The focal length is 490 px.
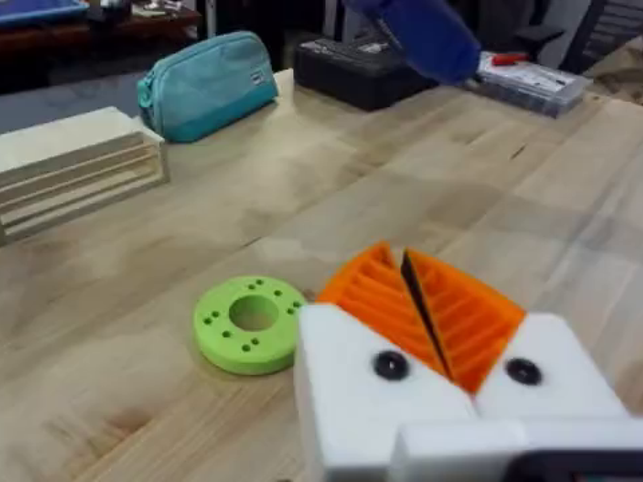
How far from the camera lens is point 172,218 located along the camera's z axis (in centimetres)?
48.2

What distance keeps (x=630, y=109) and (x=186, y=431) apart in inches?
34.10

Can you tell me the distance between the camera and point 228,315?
36.0cm

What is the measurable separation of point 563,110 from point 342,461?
828 mm

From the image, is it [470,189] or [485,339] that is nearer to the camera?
[485,339]

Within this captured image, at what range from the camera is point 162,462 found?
286 millimetres

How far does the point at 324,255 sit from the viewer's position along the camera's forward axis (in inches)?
18.12

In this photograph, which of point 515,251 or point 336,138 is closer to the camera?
point 515,251

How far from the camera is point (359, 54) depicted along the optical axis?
0.761m

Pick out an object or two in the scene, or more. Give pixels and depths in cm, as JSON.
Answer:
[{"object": "teal pouch", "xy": [205, 82], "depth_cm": 61.9}]

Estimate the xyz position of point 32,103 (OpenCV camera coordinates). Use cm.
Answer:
(-77.2, -36.8, 126.0)

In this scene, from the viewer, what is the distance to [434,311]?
0.490ft

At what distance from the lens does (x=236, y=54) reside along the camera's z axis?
26.23 inches

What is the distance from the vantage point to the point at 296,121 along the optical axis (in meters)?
0.693

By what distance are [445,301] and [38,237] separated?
1.372 feet

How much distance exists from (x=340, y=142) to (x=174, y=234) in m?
0.283

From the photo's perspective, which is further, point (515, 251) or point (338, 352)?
point (515, 251)

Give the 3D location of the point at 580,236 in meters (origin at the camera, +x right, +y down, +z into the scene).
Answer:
(0.268, -0.005, 0.525)
